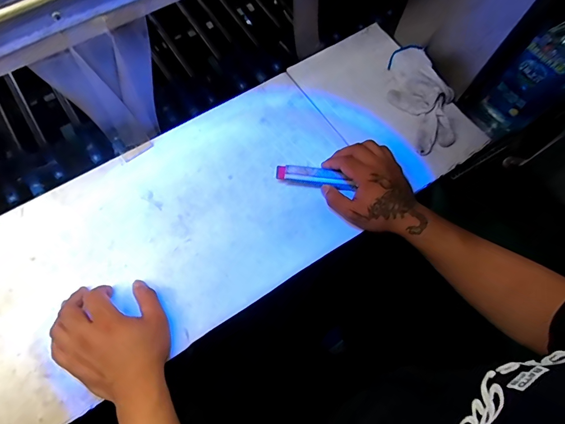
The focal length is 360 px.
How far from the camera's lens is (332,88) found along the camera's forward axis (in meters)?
0.605

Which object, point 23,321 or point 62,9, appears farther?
point 23,321

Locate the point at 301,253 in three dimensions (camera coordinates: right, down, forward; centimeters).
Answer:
(2.6, 5.8, 50.2)

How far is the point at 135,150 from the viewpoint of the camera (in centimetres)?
54.4

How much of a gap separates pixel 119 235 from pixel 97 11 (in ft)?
0.907

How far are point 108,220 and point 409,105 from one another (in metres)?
0.496

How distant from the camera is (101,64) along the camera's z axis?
0.421m

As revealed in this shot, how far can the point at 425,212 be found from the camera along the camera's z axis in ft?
1.589

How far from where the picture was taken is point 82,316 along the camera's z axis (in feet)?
1.364

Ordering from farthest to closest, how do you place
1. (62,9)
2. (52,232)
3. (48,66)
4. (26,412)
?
(52,232)
(26,412)
(48,66)
(62,9)

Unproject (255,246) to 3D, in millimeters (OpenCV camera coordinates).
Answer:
(-38, 48, 500)

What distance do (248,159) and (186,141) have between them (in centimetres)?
10.3

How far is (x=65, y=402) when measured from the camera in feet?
1.416

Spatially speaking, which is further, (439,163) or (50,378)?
(439,163)

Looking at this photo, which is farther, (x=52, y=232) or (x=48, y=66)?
(x=52, y=232)

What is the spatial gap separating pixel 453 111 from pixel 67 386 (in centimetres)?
66.9

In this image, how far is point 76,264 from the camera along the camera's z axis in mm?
487

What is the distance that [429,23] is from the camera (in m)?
0.584

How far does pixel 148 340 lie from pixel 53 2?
363 mm

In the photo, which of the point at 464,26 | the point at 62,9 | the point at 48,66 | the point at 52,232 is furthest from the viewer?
the point at 464,26

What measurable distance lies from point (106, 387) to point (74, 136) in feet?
1.340

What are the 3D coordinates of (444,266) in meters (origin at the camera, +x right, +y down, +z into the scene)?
(0.214, 0.072, 0.474)

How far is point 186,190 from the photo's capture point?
1.733 ft
